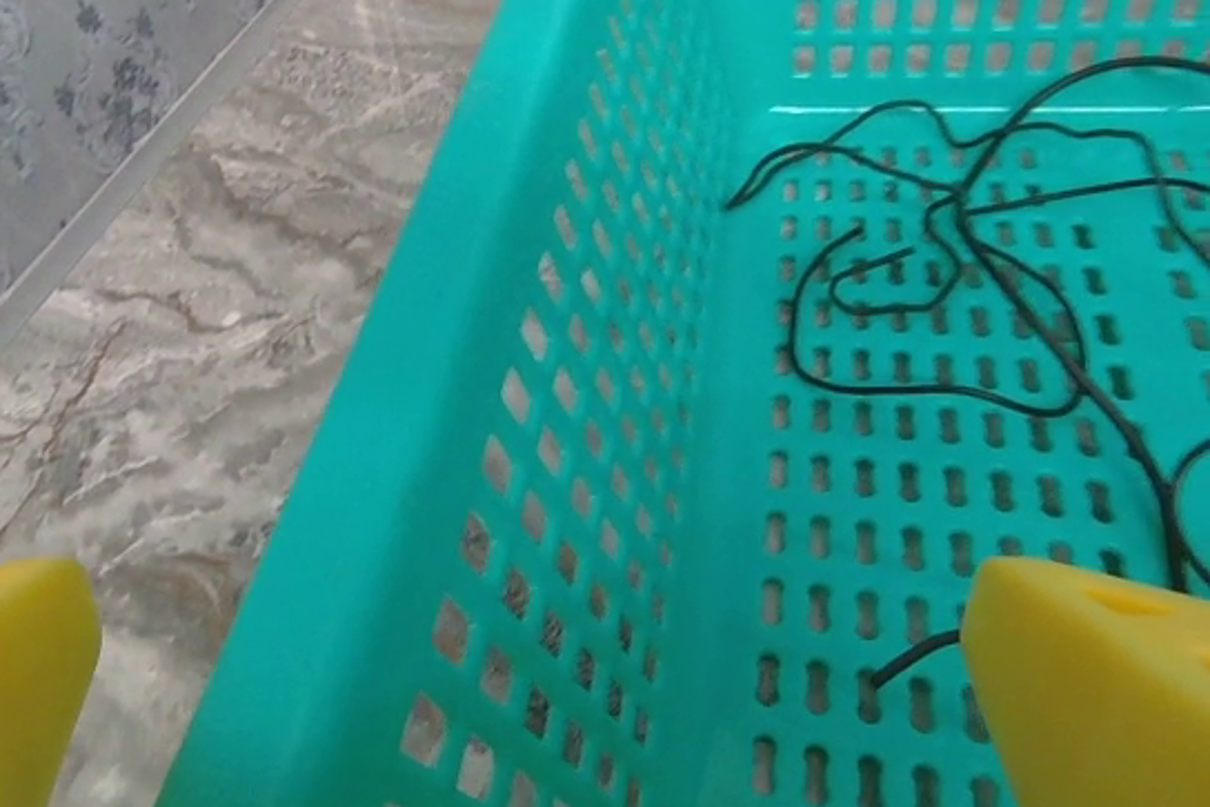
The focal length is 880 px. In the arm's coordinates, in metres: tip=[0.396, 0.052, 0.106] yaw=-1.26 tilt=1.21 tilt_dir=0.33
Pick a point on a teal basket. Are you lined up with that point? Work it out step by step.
Teal basket: pixel (594, 563)
Spot straight below the gripper: (534, 661)
Gap right in the image ~ 0.008 m
Gap up in the image ~ 0.023 m
Image right, in the arm's axes = (cos(yaw), sin(yaw)) = (cos(-1.26), sin(-1.26)) = (0.306, -0.952)
Image up, in the arm's axes = (-sin(yaw), cos(yaw)) = (0.952, 0.306)
Move = gap right * image right + gap up * image up = 0.008 * (0.306, -0.952) + 0.023 * (0.952, 0.306) = (0.024, -0.001) m
Goal = tip + move = (0.396, 0.052) + (0.024, -0.001) = (0.420, 0.051) m
Distance to move = sqrt(0.024**2 + (-0.001)**2) = 0.024 m
Lined up (within 0.02 m)? 0.024 >= 0.02, so no
